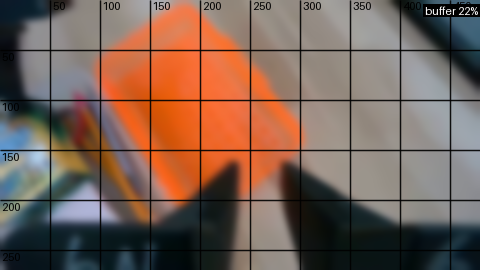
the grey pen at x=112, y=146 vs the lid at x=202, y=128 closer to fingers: lid
